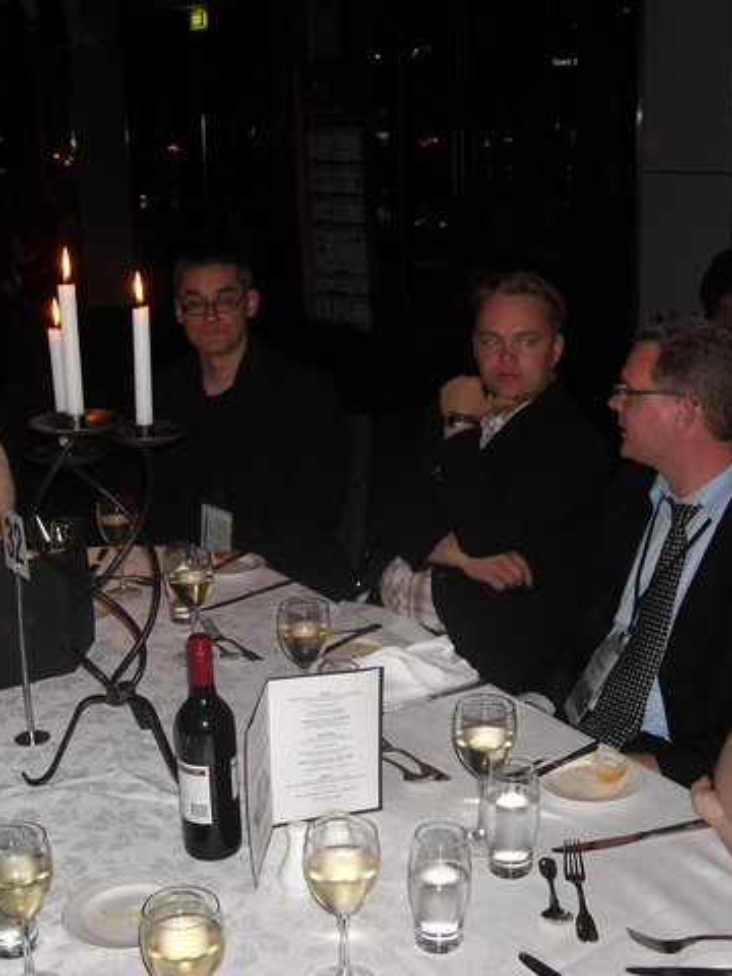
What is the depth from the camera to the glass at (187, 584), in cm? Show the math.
Edge pixels: (180, 544), (193, 624)
True size across the view: about 14.1 cm
Apparent size = sqrt((193 - 180)^2 + (624 - 544)^2) = 81 px
Focal length: about 1310 px
Depth = focal length * true size / apparent size = 1310 * 14.1 / 81 = 228.0 cm
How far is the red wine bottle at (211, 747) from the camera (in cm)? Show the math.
Edge pixels: (198, 632), (211, 862)
True size across the view: about 29.3 cm
Apparent size = sqrt((211 - 198)^2 + (862 - 632)^2) = 230 px
Depth = focal length * true size / apparent size = 1310 * 29.3 / 230 = 166.9 cm
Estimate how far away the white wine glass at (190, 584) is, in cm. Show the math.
Edge pixels: (181, 543), (194, 624)
True size across the view: about 14.4 cm
Apparent size = sqrt((194 - 181)^2 + (624 - 543)^2) = 82 px
Depth = focal length * true size / apparent size = 1310 * 14.4 / 82 = 230.0 cm
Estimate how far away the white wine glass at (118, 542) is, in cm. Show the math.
Edge pixels: (117, 495), (118, 596)
True size across the view: about 19.9 cm
Apparent size = sqrt((118 - 117)^2 + (596 - 495)^2) = 101 px
Depth = focal length * true size / apparent size = 1310 * 19.9 / 101 = 258.1 cm
